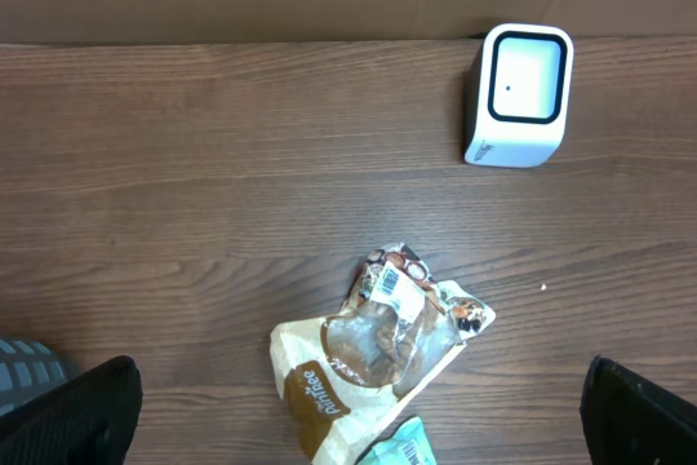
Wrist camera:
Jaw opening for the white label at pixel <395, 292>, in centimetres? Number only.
3.2
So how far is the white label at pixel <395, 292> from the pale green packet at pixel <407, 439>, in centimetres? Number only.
13.8
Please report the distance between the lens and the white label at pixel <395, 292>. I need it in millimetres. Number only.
405
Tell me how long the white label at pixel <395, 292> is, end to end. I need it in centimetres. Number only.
5.2
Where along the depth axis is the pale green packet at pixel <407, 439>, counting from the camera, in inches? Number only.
15.5
